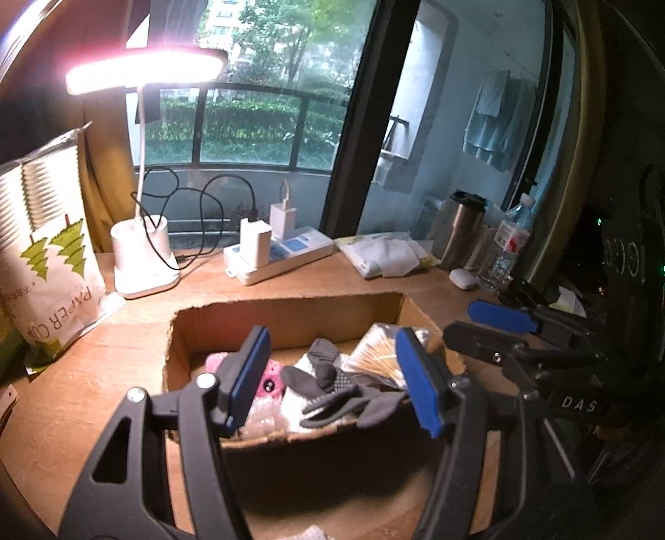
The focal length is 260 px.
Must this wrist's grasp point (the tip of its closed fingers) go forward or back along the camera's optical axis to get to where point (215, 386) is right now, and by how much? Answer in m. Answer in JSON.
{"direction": "back", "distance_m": 0.059}

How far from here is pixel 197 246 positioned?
1.334 ft

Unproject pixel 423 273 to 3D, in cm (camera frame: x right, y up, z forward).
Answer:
(18.9, -1.2, 49.2)

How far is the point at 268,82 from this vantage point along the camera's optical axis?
1.278 feet

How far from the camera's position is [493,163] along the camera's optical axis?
1.419 m

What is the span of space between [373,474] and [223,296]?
0.283 meters

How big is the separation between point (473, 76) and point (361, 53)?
1.706 metres

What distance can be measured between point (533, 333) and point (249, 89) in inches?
21.90

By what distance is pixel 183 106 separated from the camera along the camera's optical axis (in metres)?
0.343

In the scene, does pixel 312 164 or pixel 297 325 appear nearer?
pixel 297 325

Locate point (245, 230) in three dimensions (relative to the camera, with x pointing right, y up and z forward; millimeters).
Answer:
(-117, 52, 337)

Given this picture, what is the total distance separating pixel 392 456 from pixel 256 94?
1.950ft

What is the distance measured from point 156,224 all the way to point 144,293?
0.326 feet

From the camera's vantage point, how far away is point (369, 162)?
51.6cm

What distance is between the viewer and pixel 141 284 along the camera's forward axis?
278 mm

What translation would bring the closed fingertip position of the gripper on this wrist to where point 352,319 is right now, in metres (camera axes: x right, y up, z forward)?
(0.026, -0.025, 0.162)

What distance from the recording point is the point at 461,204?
44.9 centimetres

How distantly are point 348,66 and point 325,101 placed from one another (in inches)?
3.97

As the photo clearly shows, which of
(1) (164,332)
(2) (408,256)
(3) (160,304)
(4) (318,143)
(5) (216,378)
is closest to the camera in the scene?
(5) (216,378)

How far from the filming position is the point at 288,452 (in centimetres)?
17.9

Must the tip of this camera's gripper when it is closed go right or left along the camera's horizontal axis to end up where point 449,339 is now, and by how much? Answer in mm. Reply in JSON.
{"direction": "right", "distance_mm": 75}

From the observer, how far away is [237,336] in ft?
0.799

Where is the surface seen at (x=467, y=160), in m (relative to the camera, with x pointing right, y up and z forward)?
(1.079, 0.840, 1.662)

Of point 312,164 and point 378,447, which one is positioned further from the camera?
point 312,164

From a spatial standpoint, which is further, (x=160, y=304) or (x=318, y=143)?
(x=318, y=143)

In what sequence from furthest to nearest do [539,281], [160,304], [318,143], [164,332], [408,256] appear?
1. [539,281]
2. [318,143]
3. [408,256]
4. [160,304]
5. [164,332]

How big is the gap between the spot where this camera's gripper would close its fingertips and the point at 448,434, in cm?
8.1
